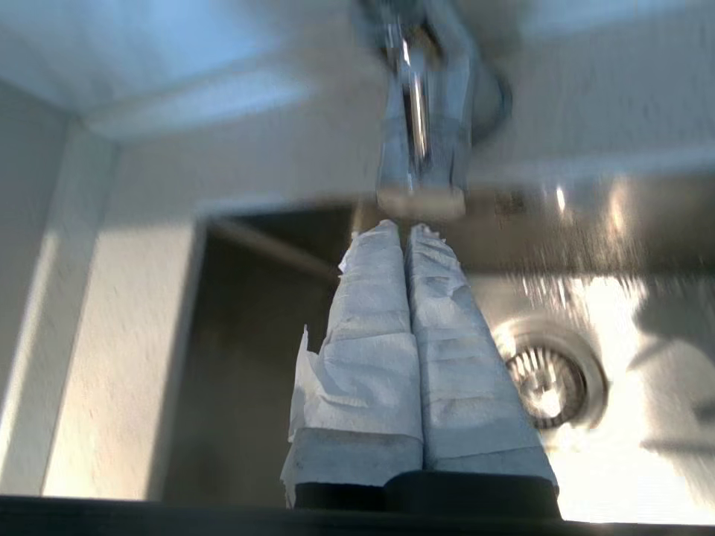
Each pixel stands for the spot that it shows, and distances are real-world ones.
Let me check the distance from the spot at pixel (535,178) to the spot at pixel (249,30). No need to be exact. 9 inches
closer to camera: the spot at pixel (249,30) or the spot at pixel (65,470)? the spot at pixel (249,30)
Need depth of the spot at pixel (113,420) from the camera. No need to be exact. 17 inches
